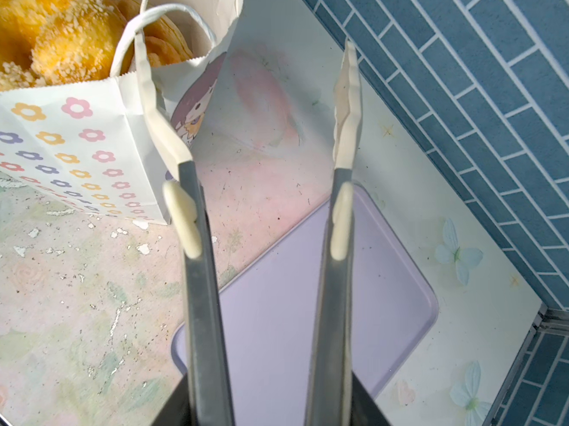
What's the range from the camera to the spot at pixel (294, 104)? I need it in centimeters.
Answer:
50.9 cm
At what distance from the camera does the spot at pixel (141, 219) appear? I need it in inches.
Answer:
14.8 in
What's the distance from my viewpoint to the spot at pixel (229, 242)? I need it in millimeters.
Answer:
429 mm
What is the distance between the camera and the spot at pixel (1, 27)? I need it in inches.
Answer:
6.9 in
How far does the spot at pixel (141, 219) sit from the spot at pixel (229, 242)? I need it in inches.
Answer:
5.0 in
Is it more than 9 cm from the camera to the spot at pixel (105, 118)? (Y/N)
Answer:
Y
